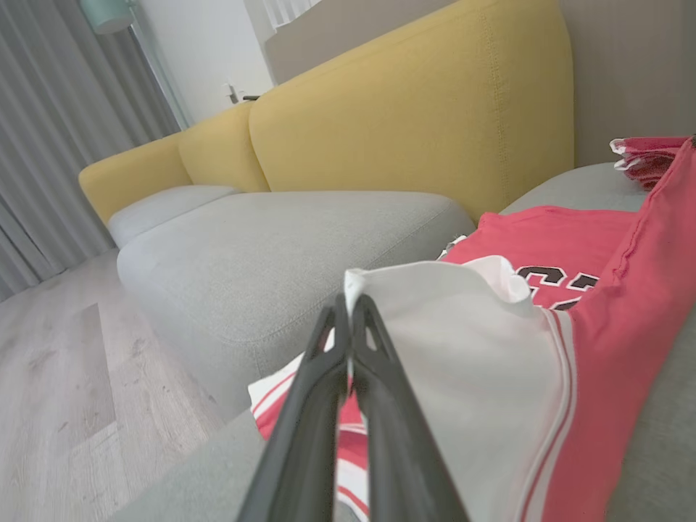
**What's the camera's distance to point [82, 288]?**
85.4 in.

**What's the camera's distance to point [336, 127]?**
38.9 in.

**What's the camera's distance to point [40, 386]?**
47.7 in.

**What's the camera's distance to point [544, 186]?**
23.2 in.

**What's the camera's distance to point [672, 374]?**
7.9 in.

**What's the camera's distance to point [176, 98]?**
110.4 in.

